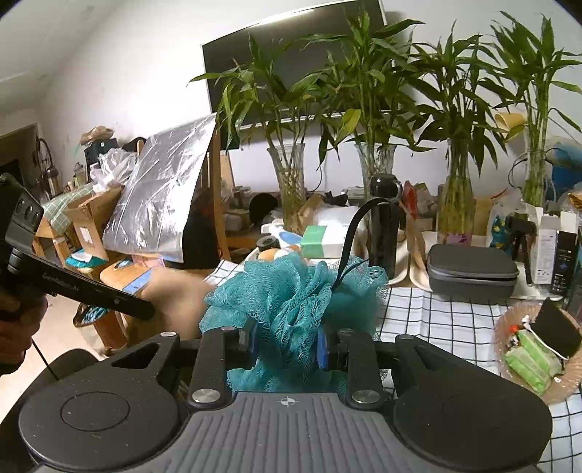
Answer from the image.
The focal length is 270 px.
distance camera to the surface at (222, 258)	1022mm
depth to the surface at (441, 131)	527mm
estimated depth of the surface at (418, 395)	53mm
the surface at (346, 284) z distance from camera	135mm
